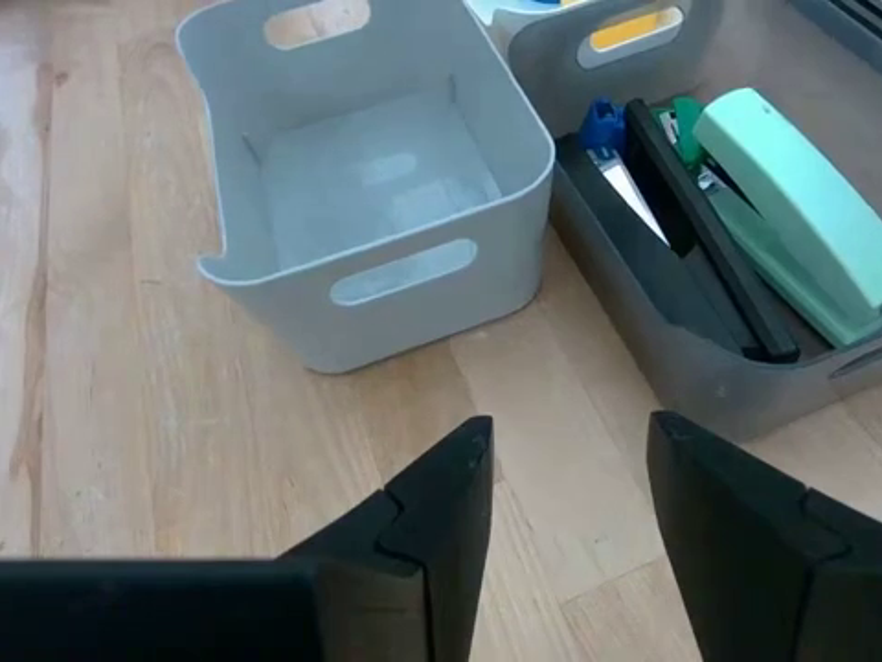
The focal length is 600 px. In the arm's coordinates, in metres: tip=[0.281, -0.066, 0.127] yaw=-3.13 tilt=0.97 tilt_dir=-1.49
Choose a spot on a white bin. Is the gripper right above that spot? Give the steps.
White bin: at (384, 148)
Where the gripper would land: (579, 592)
Offset right in the image ≈ -0.098 m
Offset up in the image ≈ 0.243 m
Image right, in the arm's axes = (cos(yaw), sin(yaw)) = (cos(-3.13), sin(-3.13)) = (-1.000, -0.012)
Image up, in the arm's axes = (-sin(yaw), cos(yaw)) = (0.012, -1.000)
Move = offset right × image right + offset up × image up = -0.098 × (-1.000, -0.012) + 0.243 × (0.012, -1.000) = (0.101, -0.242) m
Goal = tip + move = (0.281, -0.066) + (0.101, -0.242) = (0.382, -0.308) m
Distance to move = √(0.101² + (-0.242)²) = 0.262 m
Lined up (within 0.02 m)? 0.262 ≥ 0.02, so no
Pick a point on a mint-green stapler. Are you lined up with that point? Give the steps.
Mint-green stapler: at (829, 256)
Where the gripper would land: (579, 592)
Offset right in the image ≈ 0.107 m
Offset up in the image ≈ 0.114 m
Image right, in the arm's axes = (cos(yaw), sin(yaw)) = (cos(-3.13), sin(-3.13)) = (-1.000, -0.012)
Image up, in the arm's axes = (-sin(yaw), cos(yaw)) = (0.012, -1.000)
Move = offset right × image right + offset up × image up = 0.107 × (-1.000, -0.012) + 0.114 × (0.012, -1.000) = (-0.106, -0.115) m
Goal = tip + move = (0.281, -0.066) + (-0.106, -0.115) = (0.175, -0.181) m
Distance to move = √((-0.106)² + (-0.115)²) = 0.156 m
Lined up (within 0.02 m)? 0.156 ≥ 0.02, so no
